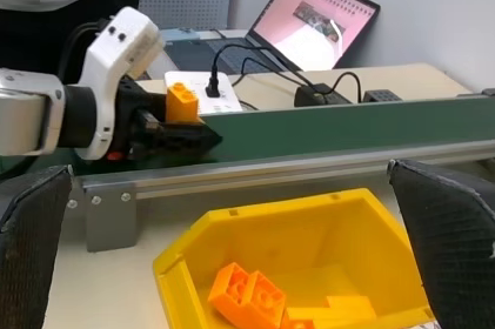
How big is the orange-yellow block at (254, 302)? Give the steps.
Physical span ≈ 5.3 cm
Edges: (213, 286), (281, 313)
Span in pixels = √((281 - 213)² + (313 - 286)²) = 73 px
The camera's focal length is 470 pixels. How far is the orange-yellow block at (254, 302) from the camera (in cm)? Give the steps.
Depth = focal length · physical span / span in pixels = 470 · 5.3 / 73 = 34.1 cm
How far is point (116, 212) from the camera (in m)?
0.372
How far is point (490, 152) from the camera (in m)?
0.482
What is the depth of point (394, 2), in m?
0.902
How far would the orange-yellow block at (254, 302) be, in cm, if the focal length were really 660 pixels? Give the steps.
Depth = focal length · physical span / span in pixels = 660 · 5.3 / 73 = 47.9 cm
